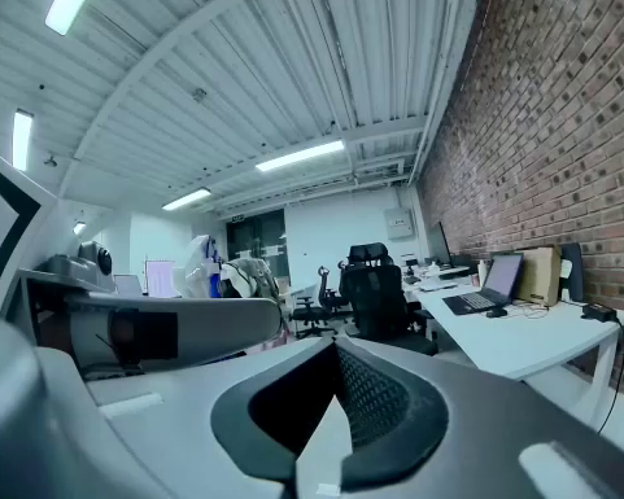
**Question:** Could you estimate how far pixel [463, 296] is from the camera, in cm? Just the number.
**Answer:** 94.8

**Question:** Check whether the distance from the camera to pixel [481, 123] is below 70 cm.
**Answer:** no

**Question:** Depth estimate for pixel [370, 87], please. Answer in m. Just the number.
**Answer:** 1.603

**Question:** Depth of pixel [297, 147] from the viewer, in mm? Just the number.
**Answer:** 2488

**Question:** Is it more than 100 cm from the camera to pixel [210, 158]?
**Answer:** yes

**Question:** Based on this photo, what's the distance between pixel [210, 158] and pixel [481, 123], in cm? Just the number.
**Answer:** 321.1

